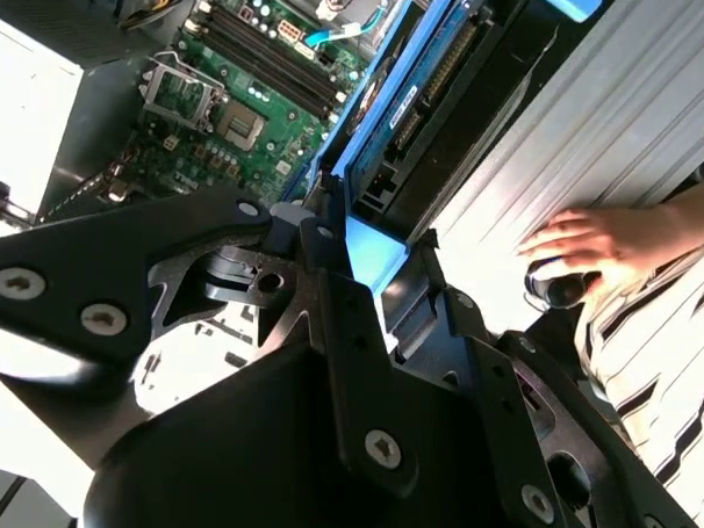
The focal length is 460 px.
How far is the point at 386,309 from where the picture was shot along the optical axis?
14.7 centimetres

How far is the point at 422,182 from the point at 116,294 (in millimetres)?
99

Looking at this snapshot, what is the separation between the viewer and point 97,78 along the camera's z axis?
33.0 cm

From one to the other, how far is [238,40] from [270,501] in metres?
0.44

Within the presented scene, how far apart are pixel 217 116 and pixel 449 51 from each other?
0.38 meters

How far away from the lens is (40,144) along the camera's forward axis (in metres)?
0.33

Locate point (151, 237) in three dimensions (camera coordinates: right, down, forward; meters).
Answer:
(-0.037, -0.005, 0.084)

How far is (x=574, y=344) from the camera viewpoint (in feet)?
2.85

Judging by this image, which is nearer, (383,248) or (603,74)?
(383,248)

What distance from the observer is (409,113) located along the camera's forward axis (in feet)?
0.45

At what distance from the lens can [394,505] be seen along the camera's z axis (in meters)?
0.06

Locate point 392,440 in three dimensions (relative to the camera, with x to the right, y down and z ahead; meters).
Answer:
(0.006, 0.026, 0.067)

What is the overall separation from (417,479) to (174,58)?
1.482ft

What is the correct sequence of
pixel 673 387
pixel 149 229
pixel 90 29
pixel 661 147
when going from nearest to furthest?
pixel 149 229, pixel 90 29, pixel 661 147, pixel 673 387

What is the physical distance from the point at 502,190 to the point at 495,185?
0.037ft

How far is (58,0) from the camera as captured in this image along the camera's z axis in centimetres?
37.3

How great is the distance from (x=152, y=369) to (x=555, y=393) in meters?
0.63

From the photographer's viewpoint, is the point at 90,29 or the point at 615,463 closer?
the point at 615,463

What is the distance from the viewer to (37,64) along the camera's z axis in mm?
302

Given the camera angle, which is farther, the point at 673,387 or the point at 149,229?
the point at 673,387

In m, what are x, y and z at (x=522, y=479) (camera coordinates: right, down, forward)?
(0.027, 0.034, 0.073)

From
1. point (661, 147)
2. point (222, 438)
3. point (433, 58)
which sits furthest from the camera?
point (661, 147)

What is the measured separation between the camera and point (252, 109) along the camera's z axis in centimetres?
45.7
